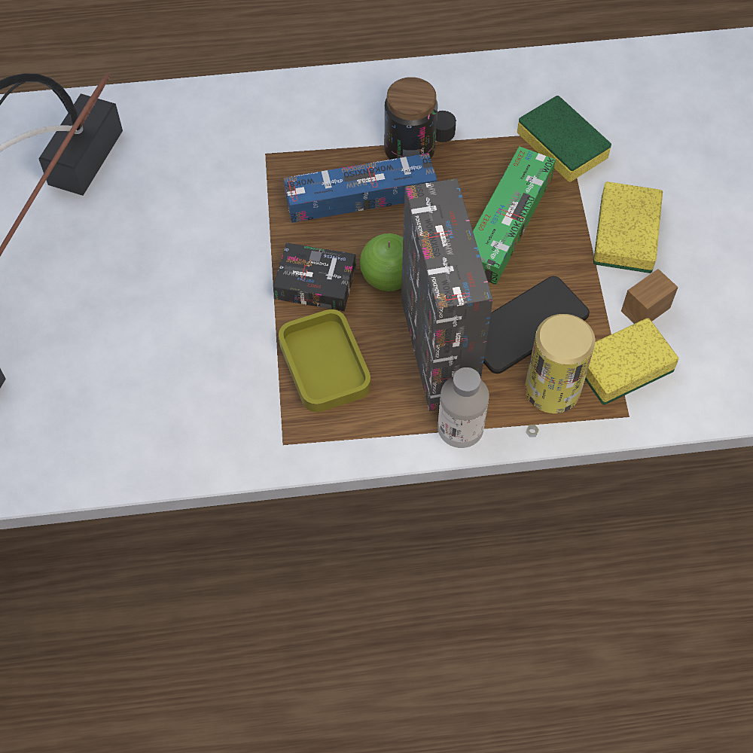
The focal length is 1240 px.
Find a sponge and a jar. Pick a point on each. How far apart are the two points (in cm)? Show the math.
Sponge: pixel (629, 361), depth ≈ 145.9 cm
Jar: pixel (410, 118), depth ≈ 156.0 cm
Gap across the image ≈ 39.9 cm
Depth gap = 156.0 - 145.9 = 10.1 cm
Straight-line distance = √(gap across the image² + depth gap²) = √(39.9² + 10.1²) = 41.2 cm
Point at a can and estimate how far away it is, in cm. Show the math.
Position in the image: (559, 363)
Edges: (531, 356), (587, 370)
Size in pixels = √((587 - 531)² + (370 - 356)²) = 58 px
Actual size ≈ 6.4 cm
Distance from the camera = focal length × actual size / size in pixels = 1240 × 6.4 / 58 = 136.8 cm
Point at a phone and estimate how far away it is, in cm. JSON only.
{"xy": [525, 321], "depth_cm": 151.4}
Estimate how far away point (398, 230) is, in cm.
159.3
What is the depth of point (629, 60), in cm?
174.2
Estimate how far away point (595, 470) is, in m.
2.290
